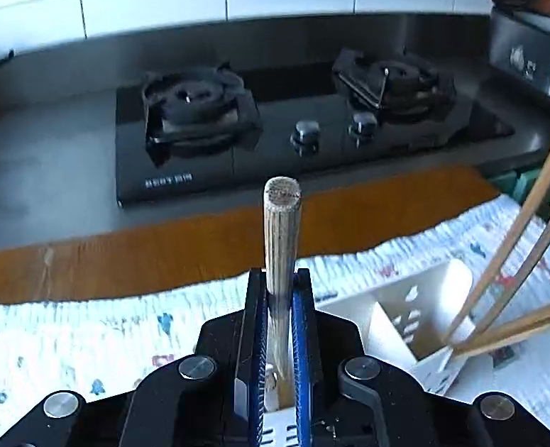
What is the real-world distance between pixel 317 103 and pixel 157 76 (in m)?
0.321

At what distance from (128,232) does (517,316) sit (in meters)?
0.472

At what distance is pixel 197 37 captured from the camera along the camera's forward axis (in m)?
0.903

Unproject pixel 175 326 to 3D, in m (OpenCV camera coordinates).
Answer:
(-0.099, 0.104, 0.426)

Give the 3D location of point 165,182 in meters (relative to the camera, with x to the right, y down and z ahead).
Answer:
(-0.162, -0.058, 0.633)

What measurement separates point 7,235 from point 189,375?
22.75 inches

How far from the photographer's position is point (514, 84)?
2.902 ft

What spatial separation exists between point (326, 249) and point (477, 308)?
190 millimetres

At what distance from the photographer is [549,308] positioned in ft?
0.665

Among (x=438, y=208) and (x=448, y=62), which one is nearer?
(x=438, y=208)

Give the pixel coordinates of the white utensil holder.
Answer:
(418,317)

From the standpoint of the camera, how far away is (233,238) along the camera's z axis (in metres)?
0.532

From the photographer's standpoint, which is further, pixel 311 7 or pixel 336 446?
pixel 311 7

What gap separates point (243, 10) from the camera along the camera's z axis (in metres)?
0.918

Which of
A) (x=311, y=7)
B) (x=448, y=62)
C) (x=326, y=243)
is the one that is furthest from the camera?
(x=448, y=62)

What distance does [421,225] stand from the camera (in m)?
0.547

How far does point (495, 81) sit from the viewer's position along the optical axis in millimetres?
967

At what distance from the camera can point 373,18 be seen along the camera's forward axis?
0.996m

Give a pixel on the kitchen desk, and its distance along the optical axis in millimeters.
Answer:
(148,258), 500 millimeters
